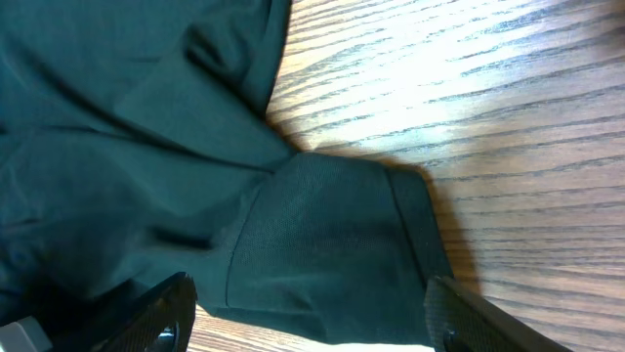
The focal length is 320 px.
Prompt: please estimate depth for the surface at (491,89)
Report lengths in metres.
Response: 0.145 metres

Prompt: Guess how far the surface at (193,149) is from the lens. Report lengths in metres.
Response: 0.211 metres

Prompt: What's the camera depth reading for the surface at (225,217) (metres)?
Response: 0.210 metres

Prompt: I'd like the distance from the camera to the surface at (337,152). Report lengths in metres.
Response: 0.181 metres

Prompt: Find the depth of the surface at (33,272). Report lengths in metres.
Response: 0.290 metres

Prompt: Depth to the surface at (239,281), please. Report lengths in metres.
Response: 0.200 metres

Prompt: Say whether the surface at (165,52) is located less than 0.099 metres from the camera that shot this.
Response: no

